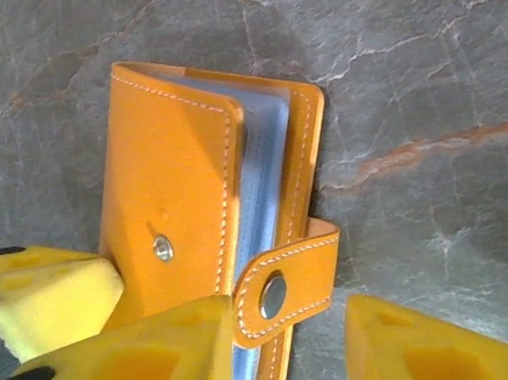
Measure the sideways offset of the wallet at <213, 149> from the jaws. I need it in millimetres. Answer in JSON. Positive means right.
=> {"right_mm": -21}
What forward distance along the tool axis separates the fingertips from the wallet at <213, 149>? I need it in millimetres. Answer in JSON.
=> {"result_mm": 45}
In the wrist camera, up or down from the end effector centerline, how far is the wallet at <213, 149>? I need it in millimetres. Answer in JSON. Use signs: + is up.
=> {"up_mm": 14}
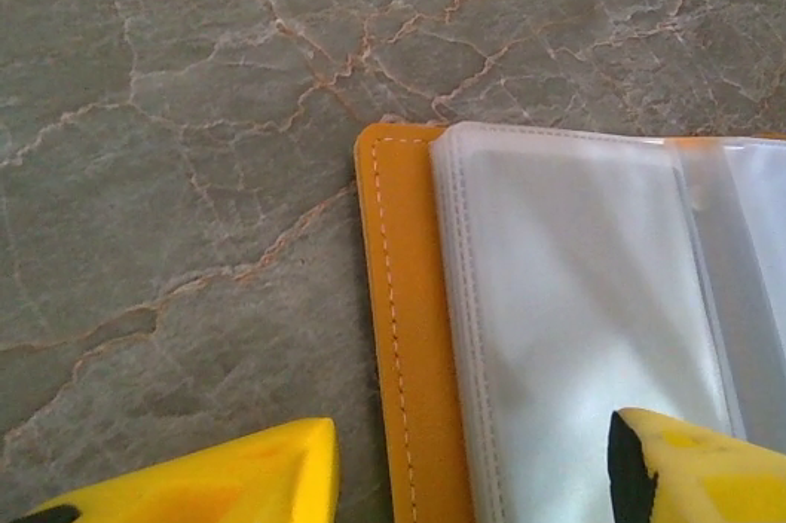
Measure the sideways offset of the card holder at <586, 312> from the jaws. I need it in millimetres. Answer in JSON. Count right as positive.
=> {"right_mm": 20}
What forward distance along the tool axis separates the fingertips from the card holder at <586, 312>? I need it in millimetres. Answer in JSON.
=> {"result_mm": 21}
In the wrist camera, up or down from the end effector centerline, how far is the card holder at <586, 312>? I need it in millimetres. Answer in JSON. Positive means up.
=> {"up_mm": 11}
